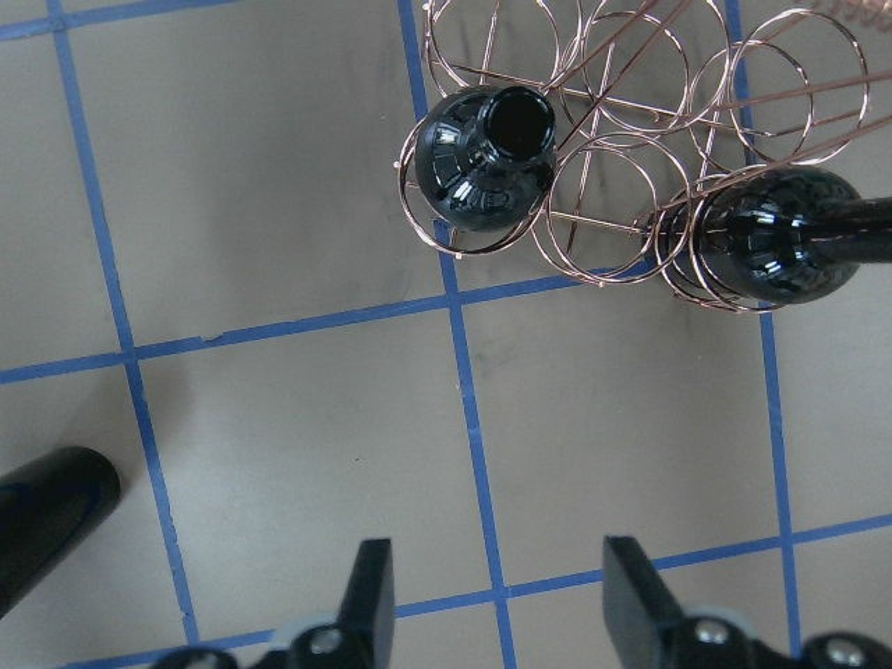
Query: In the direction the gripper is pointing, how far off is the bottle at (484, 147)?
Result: approx. 8.3 centimetres
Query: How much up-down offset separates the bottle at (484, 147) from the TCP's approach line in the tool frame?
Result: up: 11.6 centimetres
